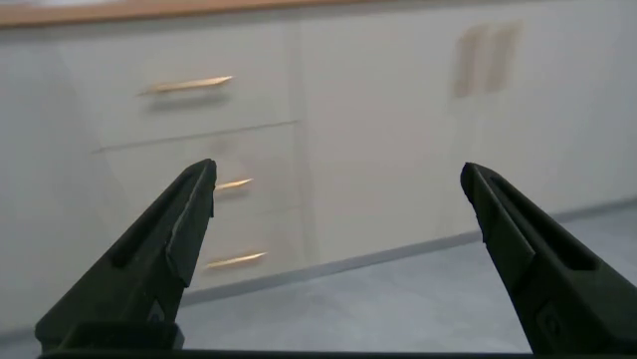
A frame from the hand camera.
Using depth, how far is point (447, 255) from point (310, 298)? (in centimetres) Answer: My estimate is 45 cm.
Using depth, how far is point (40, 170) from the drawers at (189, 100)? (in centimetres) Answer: My estimate is 31 cm.
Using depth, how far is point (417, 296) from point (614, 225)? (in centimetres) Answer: My estimate is 81 cm.
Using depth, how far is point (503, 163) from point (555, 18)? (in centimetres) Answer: My estimate is 38 cm.
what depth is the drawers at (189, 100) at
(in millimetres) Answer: I'd estimate 613 mm.
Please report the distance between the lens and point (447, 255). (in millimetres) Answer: 1026 mm from the camera.
